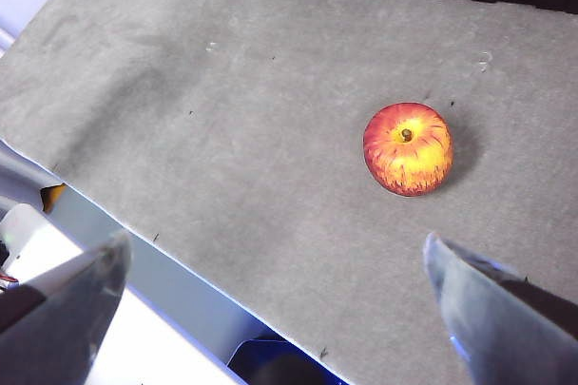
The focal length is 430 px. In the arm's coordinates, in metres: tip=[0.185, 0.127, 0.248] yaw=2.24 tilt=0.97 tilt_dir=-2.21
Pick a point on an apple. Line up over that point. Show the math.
Apple: pixel (408, 144)
Where the gripper would land: (388, 353)
Error right in the image ~ 0.041 m
Error up in the image ~ 0.136 m
Image right, in the arm's axes = (cos(yaw), sin(yaw)) = (cos(2.24), sin(2.24)) = (-0.620, 0.784)
Image up, in the arm's axes = (-sin(yaw), cos(yaw)) = (-0.784, -0.620)
Move = error right * image right + error up * image up = 0.041 * (-0.620, 0.784) + 0.136 * (-0.784, -0.620) = (-0.132, -0.052) m
Goal = tip + move = (0.185, 0.127) + (-0.132, -0.052) = (0.053, 0.075) m
Length of the move = sqrt((-0.132)**2 + (-0.052)**2) = 0.142 m
Lined up before moving (within 0.02 m)? 0.142 >= 0.02, so no
